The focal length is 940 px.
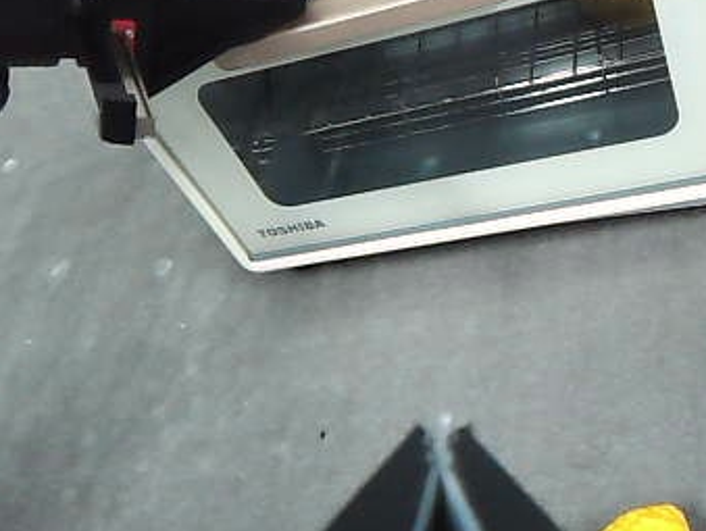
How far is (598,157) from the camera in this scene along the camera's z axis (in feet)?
1.478

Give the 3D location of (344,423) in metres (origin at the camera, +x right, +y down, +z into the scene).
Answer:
(-0.004, 0.082, 0.490)

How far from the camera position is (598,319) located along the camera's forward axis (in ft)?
1.524

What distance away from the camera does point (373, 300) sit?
541 mm

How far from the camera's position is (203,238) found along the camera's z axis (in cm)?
64.9

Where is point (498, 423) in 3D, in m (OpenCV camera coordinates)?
(0.070, 0.077, 0.449)

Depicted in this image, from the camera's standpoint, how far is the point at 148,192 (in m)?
0.714

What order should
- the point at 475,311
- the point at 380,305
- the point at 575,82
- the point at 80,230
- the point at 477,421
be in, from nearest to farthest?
1. the point at 575,82
2. the point at 477,421
3. the point at 475,311
4. the point at 380,305
5. the point at 80,230

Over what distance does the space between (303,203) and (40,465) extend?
0.725 ft

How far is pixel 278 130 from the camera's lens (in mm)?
481

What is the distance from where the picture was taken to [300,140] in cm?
48.3

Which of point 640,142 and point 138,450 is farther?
point 138,450

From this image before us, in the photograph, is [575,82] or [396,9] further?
[575,82]

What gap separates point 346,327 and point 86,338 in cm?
19.2

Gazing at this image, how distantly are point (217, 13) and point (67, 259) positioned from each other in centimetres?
36.6

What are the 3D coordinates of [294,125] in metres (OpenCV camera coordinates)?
(-0.029, -0.070, 0.476)

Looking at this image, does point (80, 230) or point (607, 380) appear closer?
point (607, 380)

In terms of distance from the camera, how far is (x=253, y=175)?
0.508 meters

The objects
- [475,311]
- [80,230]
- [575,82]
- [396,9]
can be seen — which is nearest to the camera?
[396,9]

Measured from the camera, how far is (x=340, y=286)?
22.09 inches

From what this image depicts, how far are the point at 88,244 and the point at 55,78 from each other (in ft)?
0.892

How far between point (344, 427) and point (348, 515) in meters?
0.392

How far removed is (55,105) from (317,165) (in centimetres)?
45.4
